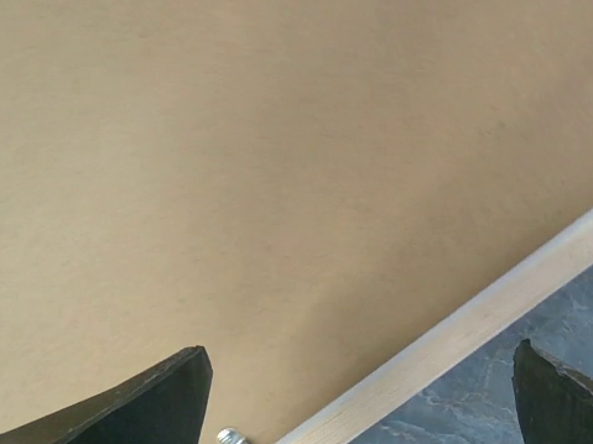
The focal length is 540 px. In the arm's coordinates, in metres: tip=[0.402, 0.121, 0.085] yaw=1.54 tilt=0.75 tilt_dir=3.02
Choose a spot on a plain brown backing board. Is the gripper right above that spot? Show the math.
Plain brown backing board: at (242, 177)
Spot straight below the gripper: (346, 316)
Error right in the image ≈ -0.040 m
Error up in the image ≈ 0.054 m
Image right, in the arm's axes = (cos(yaw), sin(yaw)) = (cos(1.54), sin(1.54)) = (0.031, 1.000)
Image up, in the arm's axes = (-sin(yaw), cos(yaw)) = (-1.000, 0.031)
Move = error right × image right + error up × image up = -0.040 × (0.031, 1.000) + 0.054 × (-1.000, 0.031) = (-0.055, -0.038) m
New position = tip + move = (0.402, 0.121) + (-0.055, -0.038) = (0.347, 0.083) m
Distance to move = √((-0.055)² + (-0.038)²) = 0.067 m
Lined up (within 0.02 m)? 0.067 ≥ 0.02, so no
